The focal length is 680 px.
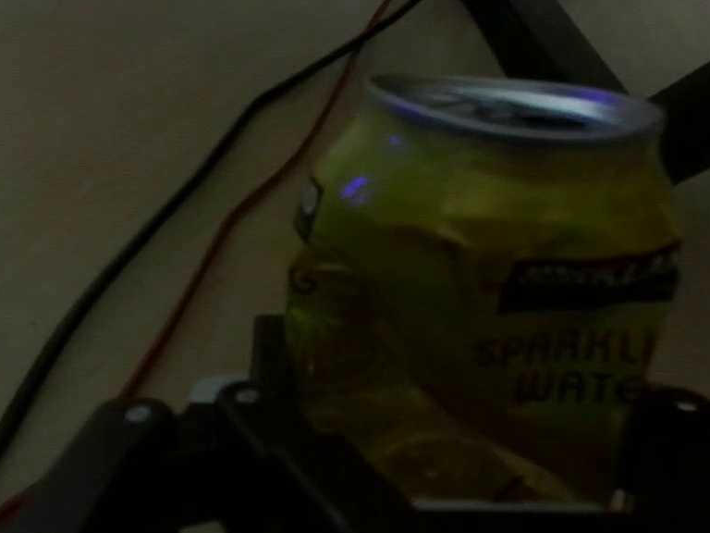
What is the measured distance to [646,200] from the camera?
0.115 m

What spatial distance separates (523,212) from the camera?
111mm

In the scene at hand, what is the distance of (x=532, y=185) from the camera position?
11.3 centimetres

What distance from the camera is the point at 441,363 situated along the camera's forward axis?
12.3 cm

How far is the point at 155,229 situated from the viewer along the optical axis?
0.679ft

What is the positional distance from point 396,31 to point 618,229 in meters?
0.254

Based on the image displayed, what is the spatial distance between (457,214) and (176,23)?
0.202m

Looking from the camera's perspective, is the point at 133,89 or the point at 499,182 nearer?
the point at 499,182

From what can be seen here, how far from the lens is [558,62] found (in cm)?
35.0

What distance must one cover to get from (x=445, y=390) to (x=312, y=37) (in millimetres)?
223

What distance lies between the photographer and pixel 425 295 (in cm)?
11.7

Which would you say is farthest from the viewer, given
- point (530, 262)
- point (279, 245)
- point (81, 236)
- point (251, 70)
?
point (251, 70)

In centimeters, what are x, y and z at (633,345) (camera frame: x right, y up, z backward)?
(4.8, -1.4, -12.1)

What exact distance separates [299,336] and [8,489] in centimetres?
8.1

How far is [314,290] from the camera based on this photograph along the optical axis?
125 millimetres

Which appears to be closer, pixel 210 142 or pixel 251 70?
pixel 210 142

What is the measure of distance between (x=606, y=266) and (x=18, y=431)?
13.5 centimetres

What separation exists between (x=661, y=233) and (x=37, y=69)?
0.202 meters

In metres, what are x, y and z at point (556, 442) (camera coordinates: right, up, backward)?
(0.036, -0.032, -0.126)

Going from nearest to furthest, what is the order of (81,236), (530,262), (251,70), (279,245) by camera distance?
(530,262) → (81,236) → (279,245) → (251,70)

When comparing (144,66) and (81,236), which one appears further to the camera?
(144,66)

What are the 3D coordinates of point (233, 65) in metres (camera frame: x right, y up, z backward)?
(-0.049, 0.081, -0.270)

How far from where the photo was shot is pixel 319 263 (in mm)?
124
